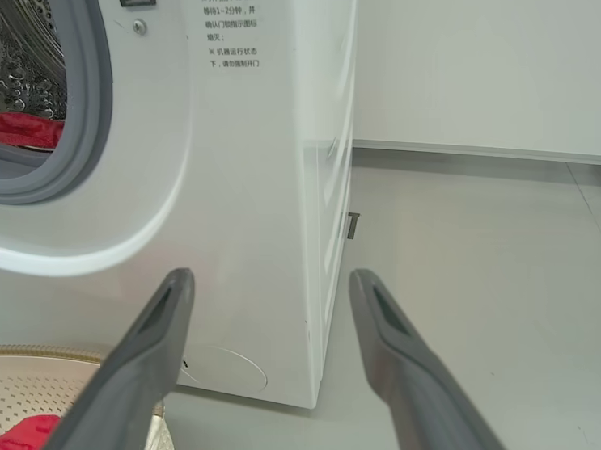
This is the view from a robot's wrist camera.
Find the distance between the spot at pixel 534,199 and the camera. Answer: 0.808 metres
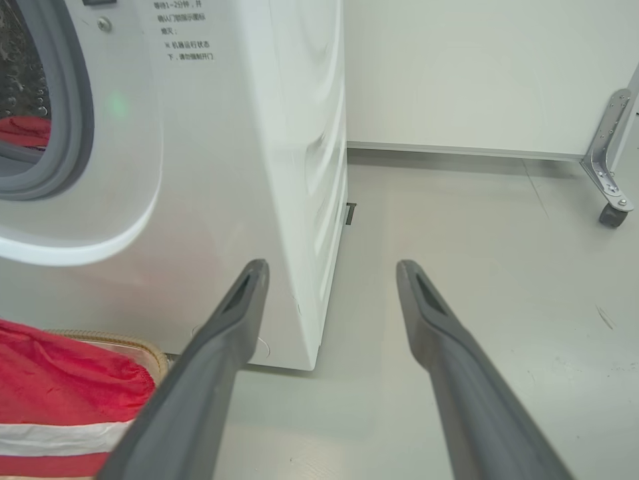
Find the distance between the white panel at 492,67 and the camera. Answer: 0.637 metres
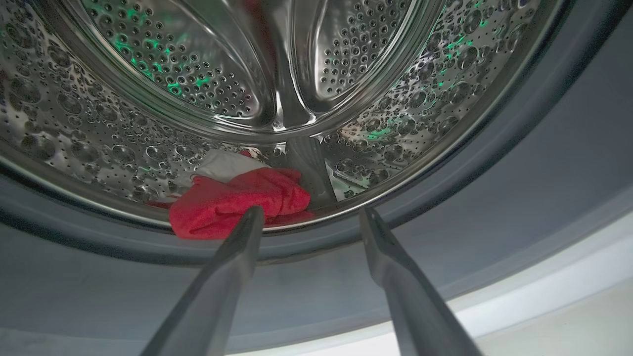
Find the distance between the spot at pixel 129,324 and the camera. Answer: 0.131 metres
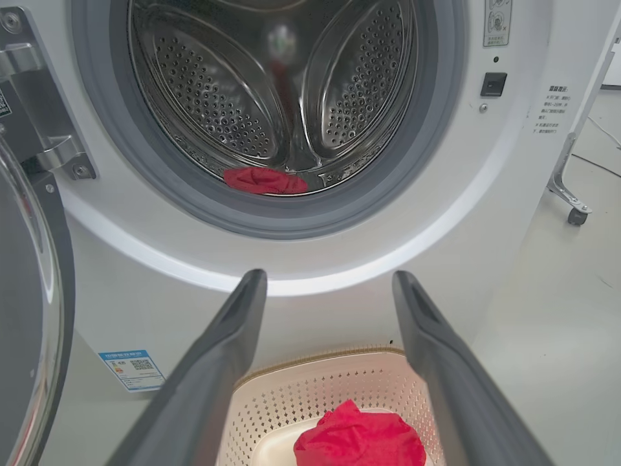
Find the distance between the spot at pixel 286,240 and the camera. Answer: 0.362 metres
